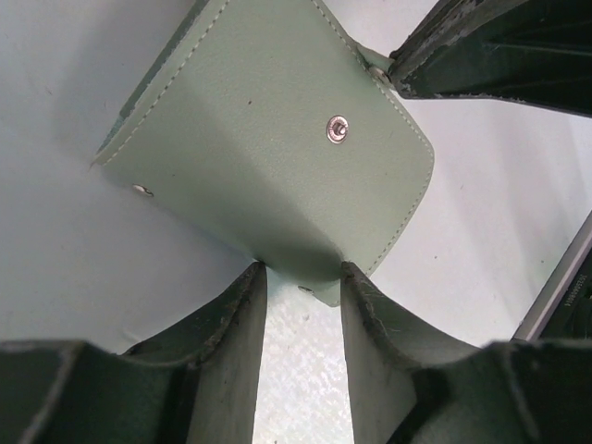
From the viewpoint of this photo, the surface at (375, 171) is 143 mm away.
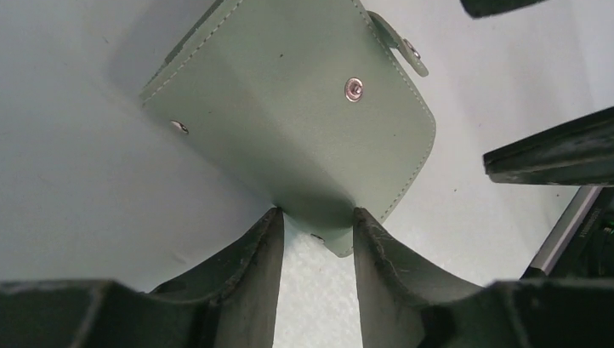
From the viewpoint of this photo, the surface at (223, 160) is 130 mm away.
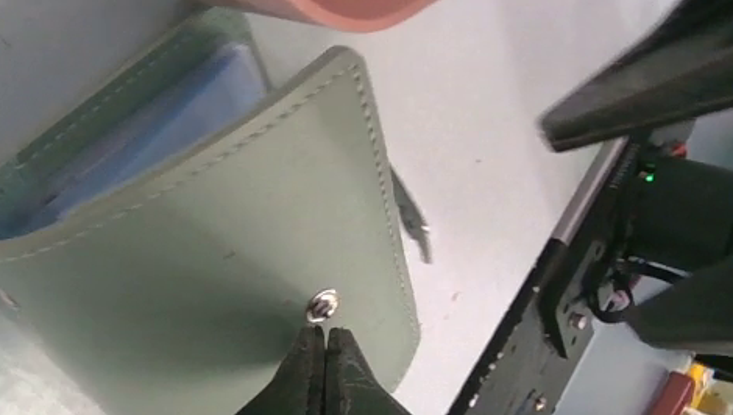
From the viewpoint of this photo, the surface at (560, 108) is 141 mm away.
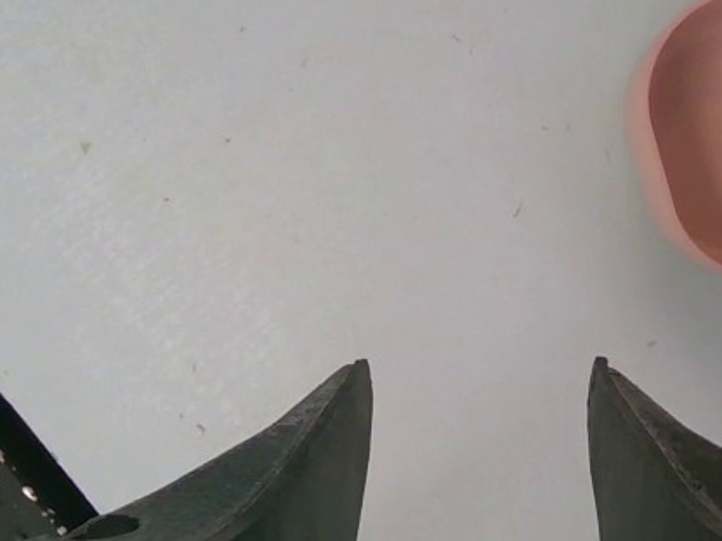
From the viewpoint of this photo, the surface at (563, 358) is 291 mm away.
